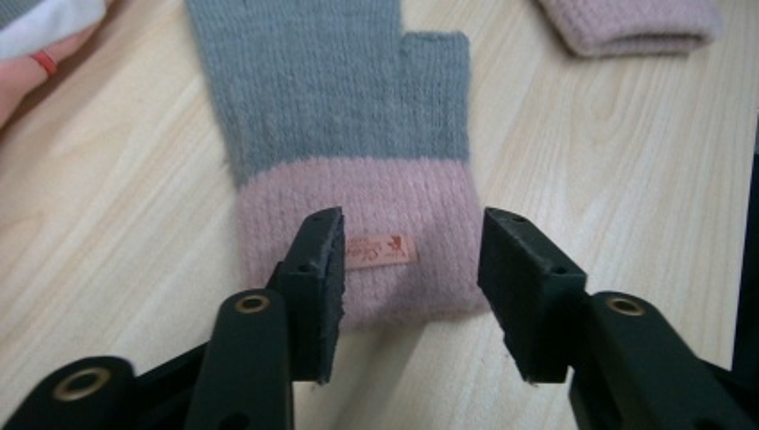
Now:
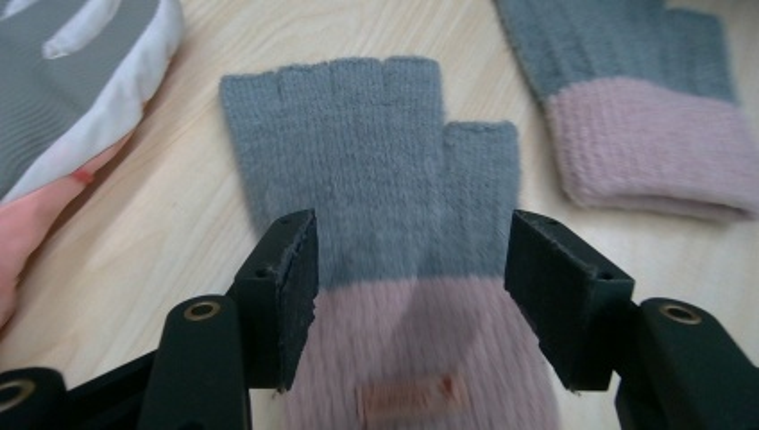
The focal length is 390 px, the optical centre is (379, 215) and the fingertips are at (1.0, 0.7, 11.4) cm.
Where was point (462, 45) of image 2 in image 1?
out of view
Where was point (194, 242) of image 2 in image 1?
[161, 133]
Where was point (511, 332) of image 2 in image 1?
[456, 202]
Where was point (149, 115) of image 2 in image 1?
[113, 19]
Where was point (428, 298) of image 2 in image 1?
[382, 174]
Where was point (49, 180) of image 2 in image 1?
[11, 55]
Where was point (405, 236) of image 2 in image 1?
[361, 124]
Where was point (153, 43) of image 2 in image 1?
out of view
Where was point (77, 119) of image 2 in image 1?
[38, 3]
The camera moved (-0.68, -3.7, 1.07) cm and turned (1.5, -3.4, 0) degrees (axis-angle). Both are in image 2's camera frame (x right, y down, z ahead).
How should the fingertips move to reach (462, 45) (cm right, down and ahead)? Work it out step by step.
Same point in image 1: out of view, so can't triangulate
Depth by eye ≈ 18.7 cm
Right of the camera = (x − centre x) × depth / focal length = (462 − 379) × 18.7 / 390 = 4.0 cm
Down from the camera = (y − centre y) × depth / focal length = (45 − 215) × 18.7 / 390 = -8.2 cm
Offset = (right, down, depth) − fingertips = (4.0, -8.2, 18.7) − (1.0, 0.7, 11.4) = (3.0, -8.9, 7.3) cm
Between the fingers? no
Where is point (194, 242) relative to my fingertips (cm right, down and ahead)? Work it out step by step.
Same point in image 1: (161, 133)
Lens distortion: small
Corrected for the turn = (161, 133) rotated by (-1.5, 3.4, 0) degrees = (191, 146)
Disparity in y = 146 − 242 = -96 px
Pixels from centre = 146 − 215 = -69 px
Depth = (focal length × move down − pixels from centre × move ahead) / disparity = (390 × (-3.7) − (-69) × 1.07) / (-96) = (-1443 − (-73.83)) / (-96) = -1369.17 / (-96) = 14.3 cm
Right of the camera = (x − centre x) × depth / focal length = (194 − 379) × 14.3 / 390 = -6.8 cm
Down from the camera = (y − centre y) × depth / focal length = (242 − 215) × 14.3 / 390 = 1.0 cm
Offset = (right, down, depth) − fingertips = (-6.8, 1.0, 14.3) − (1.0, 0.7, 11.4) = (-7.8, 0.3, 2.9) cm
Between the fingers? no
